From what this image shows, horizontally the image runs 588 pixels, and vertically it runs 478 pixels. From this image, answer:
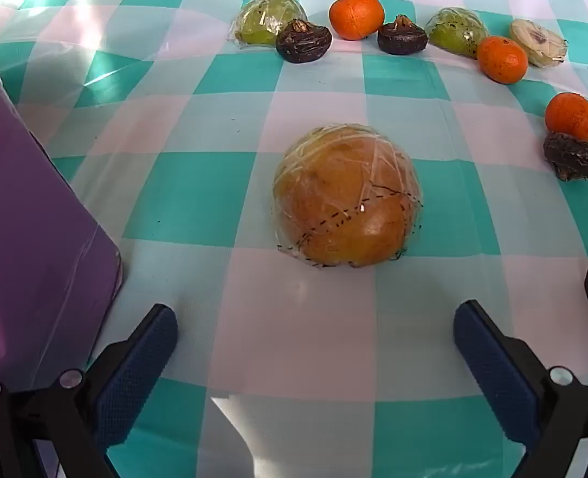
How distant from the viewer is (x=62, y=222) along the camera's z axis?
0.090 metres

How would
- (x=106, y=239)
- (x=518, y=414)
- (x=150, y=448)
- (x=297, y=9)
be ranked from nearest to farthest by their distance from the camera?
(x=518, y=414), (x=150, y=448), (x=106, y=239), (x=297, y=9)

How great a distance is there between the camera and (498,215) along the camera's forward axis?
134 mm

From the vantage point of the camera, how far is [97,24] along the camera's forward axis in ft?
0.641

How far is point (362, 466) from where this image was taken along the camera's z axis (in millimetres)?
88

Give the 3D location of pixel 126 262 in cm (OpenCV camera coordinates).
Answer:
(-7.4, 1.1, 13.4)

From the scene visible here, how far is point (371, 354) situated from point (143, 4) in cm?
30.9

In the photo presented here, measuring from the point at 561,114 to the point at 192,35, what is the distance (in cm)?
28.8

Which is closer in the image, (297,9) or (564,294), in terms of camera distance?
(564,294)

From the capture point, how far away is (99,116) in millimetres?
200

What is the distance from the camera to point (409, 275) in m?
0.123

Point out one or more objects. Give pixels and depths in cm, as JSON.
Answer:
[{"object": "tabletop", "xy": [317, 400], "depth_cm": 10.2}]

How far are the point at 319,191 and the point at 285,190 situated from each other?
15 millimetres

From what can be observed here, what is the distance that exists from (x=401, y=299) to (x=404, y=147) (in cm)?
8.3

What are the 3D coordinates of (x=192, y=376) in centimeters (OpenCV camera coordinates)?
(-3.6, 4.9, 10.8)

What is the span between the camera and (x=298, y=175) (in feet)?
0.393

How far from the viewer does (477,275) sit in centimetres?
12.0
